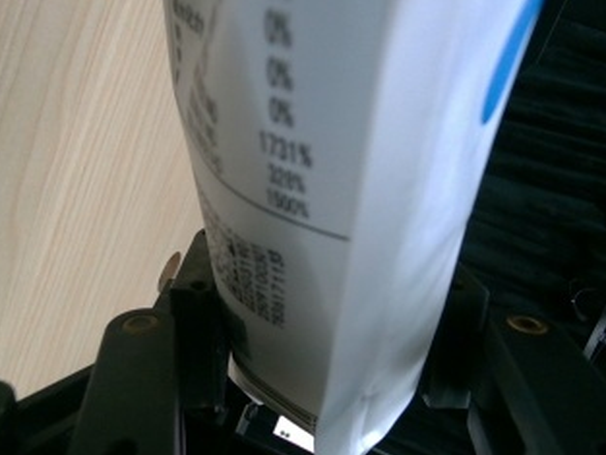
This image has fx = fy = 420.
Could you tell me how far apart the pouch at (x=347, y=142) and the spot at pixel (x=258, y=250) really are, in metres?
=> Measured in 3D, the distance from the pouch at (x=347, y=142) to the spot at pixel (x=258, y=250) is 0.022 m.
Of the two, the pouch at (x=347, y=142) and the spot at pixel (x=401, y=341), which one is farther back?
=> Out of the pouch at (x=347, y=142) and the spot at pixel (x=401, y=341), the one further from the camera is the spot at pixel (x=401, y=341).
Give me the depth of the spot at pixel (x=570, y=229). Report lengths in metres.
=> The depth of the spot at pixel (x=570, y=229) is 1.891 m.
What distance separates the spot at pixel (x=564, y=233) from the camera, in metres?
=> In camera coordinates, the spot at pixel (x=564, y=233) has a depth of 1.891 m.
What is the depth value of the spot at pixel (x=550, y=130), in metres?
=> By my estimate, the spot at pixel (x=550, y=130) is 1.872 m from the camera.
Camera distance of the spot at pixel (x=10, y=246), in metres?
=> The spot at pixel (x=10, y=246) is at a depth of 0.202 m.
Give the depth of the spot at pixel (x=258, y=250) relative to the camera. Report lengths in metres.
=> The spot at pixel (x=258, y=250) sits 0.060 m from the camera.
